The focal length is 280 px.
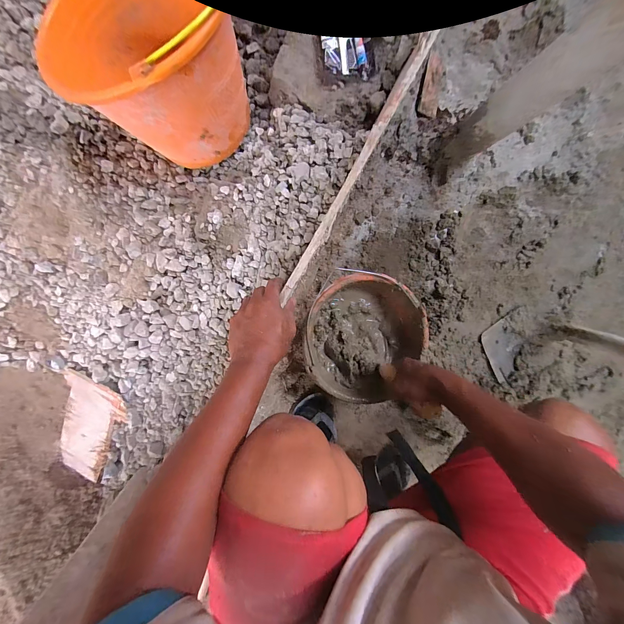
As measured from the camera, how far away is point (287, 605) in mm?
249

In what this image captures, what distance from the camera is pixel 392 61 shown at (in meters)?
0.589

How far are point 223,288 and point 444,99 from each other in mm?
734

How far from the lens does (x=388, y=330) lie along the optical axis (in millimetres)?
631

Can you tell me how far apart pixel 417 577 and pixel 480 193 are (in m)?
0.813

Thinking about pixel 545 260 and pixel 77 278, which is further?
pixel 545 260

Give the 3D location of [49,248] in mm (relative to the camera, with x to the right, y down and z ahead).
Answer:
(-561, -136, 607)

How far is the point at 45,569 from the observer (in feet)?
1.996

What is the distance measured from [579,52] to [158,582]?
0.762 metres

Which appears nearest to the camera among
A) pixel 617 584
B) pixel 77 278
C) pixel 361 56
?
pixel 617 584

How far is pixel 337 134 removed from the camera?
481 mm

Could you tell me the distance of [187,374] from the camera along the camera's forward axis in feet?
2.030

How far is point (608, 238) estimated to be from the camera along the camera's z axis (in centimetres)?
79.7

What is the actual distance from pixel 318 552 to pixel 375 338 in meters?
0.417

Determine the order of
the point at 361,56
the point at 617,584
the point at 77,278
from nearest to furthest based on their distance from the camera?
the point at 617,584 → the point at 361,56 → the point at 77,278

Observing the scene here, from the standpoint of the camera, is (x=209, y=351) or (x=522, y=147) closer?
(x=209, y=351)

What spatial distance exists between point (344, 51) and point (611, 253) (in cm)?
88.9

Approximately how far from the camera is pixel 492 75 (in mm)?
744

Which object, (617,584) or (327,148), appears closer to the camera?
(617,584)

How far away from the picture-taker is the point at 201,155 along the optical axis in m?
0.569

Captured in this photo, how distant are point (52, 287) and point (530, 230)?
47.06 inches

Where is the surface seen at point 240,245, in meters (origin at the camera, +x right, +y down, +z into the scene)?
(-0.131, -0.122, 0.520)

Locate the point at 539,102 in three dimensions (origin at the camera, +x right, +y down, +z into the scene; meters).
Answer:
(0.375, -0.345, 0.469)
